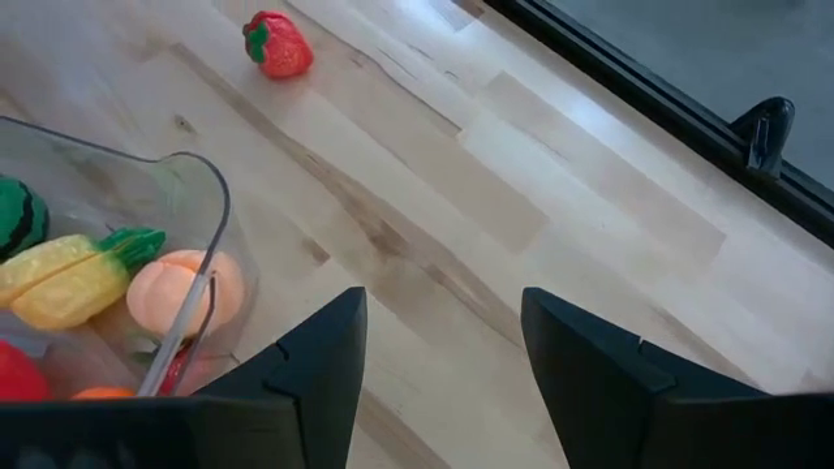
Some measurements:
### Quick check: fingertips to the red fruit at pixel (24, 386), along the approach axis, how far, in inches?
2.8 inches.

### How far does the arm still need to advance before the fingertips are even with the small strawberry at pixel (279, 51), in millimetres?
243 millimetres.

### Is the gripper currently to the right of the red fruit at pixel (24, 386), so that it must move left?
Yes.

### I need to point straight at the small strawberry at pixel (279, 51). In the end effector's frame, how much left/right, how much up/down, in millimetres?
112 millimetres left / 72 millimetres up.

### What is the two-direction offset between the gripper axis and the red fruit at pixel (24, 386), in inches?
8.0 inches left / 3.5 inches down.

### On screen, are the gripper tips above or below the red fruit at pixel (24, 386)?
Above.

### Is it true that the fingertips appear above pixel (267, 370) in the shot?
Yes.

